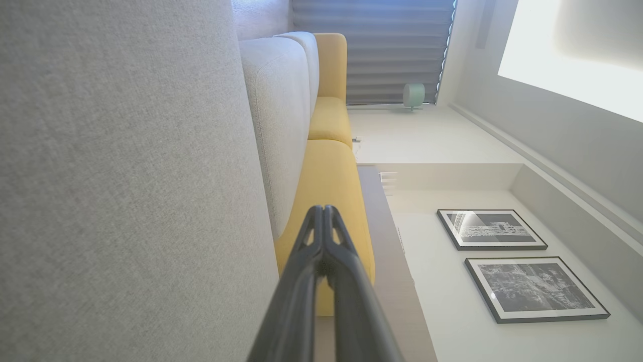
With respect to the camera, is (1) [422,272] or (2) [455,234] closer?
(1) [422,272]

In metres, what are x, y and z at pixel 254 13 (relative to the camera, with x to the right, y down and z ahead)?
(-0.446, -1.200, 1.623)

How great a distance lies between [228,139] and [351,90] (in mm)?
3736

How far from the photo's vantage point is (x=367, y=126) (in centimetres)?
290.3

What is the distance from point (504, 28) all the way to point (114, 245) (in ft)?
12.106

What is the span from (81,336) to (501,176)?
264.0 centimetres

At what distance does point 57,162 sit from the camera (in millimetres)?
113

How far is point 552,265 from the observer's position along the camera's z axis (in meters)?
1.404

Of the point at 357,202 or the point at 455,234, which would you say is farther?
the point at 455,234

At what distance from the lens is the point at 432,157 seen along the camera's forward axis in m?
2.195

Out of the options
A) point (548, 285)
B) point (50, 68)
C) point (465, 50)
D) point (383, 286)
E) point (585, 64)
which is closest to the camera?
point (50, 68)

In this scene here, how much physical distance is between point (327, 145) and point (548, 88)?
2.061 metres

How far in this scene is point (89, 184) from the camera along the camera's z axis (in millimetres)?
129

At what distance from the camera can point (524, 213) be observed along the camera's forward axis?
73.76 inches

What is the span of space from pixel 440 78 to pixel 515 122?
4.578 feet

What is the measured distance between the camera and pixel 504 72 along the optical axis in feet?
8.414

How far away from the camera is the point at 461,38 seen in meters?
3.151

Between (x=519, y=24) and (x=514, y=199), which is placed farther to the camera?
(x=519, y=24)

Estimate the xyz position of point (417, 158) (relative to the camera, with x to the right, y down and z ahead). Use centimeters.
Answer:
(85.9, -29.0, 218.0)

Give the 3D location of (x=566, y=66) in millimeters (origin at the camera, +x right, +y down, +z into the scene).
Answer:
(2005, -1018, 1889)

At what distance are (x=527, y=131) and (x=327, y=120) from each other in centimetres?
193.5

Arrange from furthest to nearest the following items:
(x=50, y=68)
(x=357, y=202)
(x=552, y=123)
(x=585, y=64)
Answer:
(x=552, y=123)
(x=585, y=64)
(x=357, y=202)
(x=50, y=68)

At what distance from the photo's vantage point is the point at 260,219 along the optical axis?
42.5 centimetres
